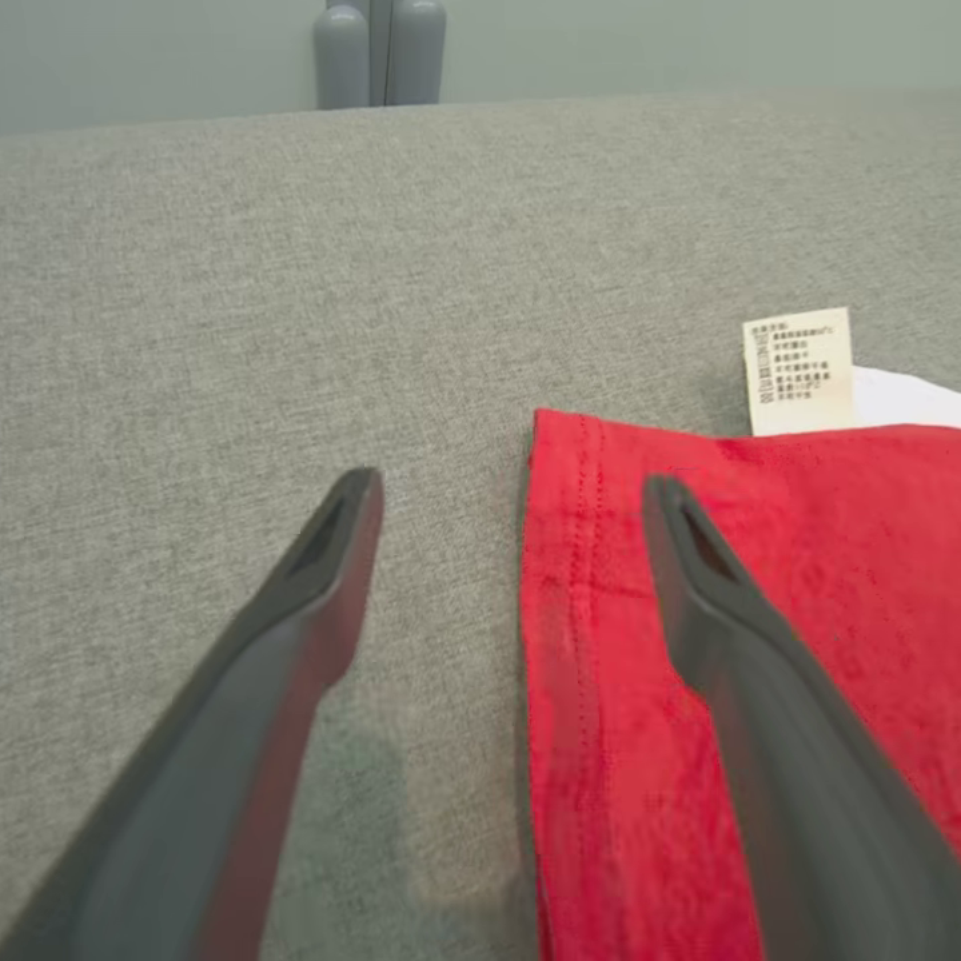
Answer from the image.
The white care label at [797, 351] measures 2.5 cm across.
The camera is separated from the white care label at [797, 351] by 16.0 cm.
